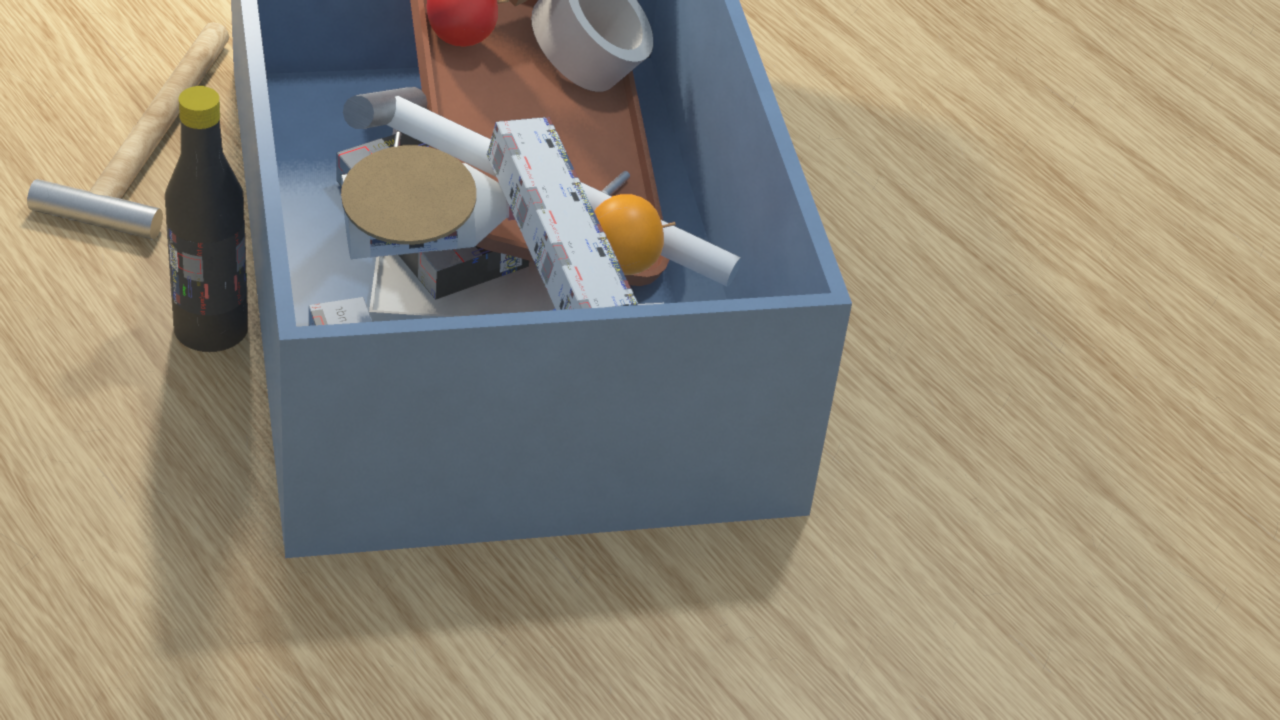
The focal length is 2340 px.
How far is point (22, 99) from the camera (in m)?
2.08
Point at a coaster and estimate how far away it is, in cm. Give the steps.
Location: (409, 194)
Opposite edges: (342, 189), (475, 200)
Apparent size = √((475 − 342)² + (200 − 189)²) = 133 px
Actual size ≈ 10.2 cm
Depth = focal length × actual size / apparent size = 2340 × 10.2 / 133 = 179.5 cm
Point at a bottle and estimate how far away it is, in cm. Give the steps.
Location: (206, 232)
Opposite edges: (166, 220), (244, 217)
Apparent size = √((244 − 166)² + (220 − 217)²) = 78 px
Actual size ≈ 5.9 cm
Depth = focal length × actual size / apparent size = 2340 × 5.9 / 78 = 177.0 cm
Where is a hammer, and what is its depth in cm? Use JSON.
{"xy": [132, 154], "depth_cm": 200.5}
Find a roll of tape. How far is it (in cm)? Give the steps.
Location: (593, 39)
Opposite edges: (540, 46), (652, 46)
Apparent size = 652 − 540 = 112 px
Actual size ≈ 10.2 cm
Depth = focal length × actual size / apparent size = 2340 × 10.2 / 112 = 213.1 cm
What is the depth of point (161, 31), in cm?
217.6
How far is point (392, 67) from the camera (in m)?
2.16
